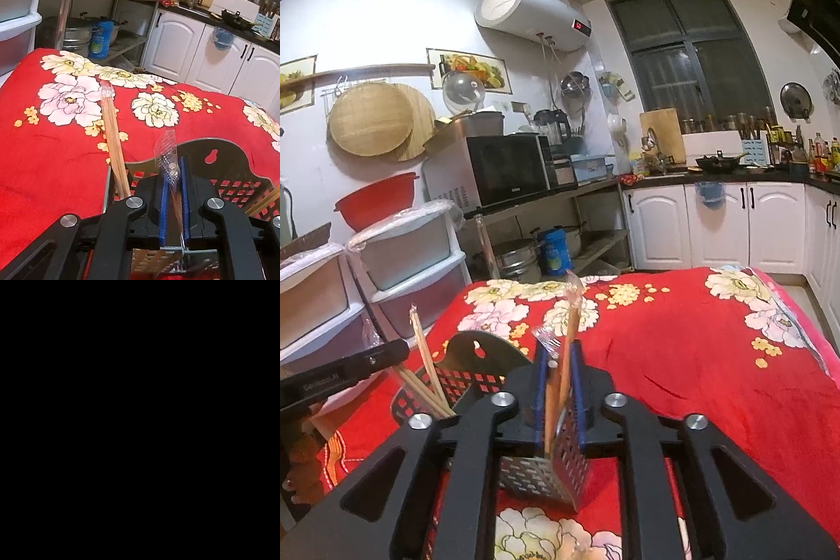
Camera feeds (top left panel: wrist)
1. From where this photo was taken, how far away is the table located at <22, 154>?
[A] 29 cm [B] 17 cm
A
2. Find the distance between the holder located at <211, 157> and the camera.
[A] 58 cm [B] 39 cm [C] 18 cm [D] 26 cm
C
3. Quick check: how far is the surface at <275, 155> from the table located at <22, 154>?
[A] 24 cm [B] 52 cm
B
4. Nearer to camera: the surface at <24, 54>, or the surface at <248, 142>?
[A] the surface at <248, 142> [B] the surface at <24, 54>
A
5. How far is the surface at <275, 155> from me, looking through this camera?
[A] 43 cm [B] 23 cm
A
